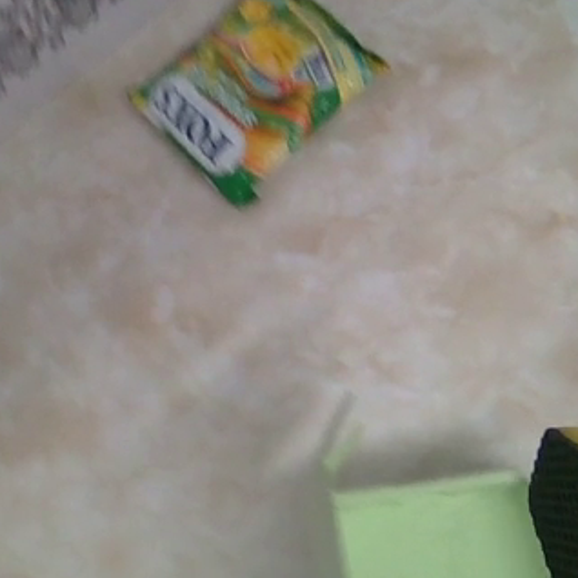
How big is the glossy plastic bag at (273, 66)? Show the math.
True span ≈ 14.3 cm
Edges: (185, 153), (328, 13)
Span in the image = √((328 − 185)² + (153 − 13)²) = 200 px
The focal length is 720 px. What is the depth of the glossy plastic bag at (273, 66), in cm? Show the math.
Depth = focal length × true span / span in the image = 720 × 14.3 / 200 = 51.5 cm
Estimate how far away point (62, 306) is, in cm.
50.2
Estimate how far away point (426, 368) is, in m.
0.405
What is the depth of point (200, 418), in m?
0.434
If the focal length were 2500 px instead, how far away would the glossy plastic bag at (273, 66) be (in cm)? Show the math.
Depth = focal length × true span / span in the image = 2500 × 14.3 / 200 = 178.8 cm
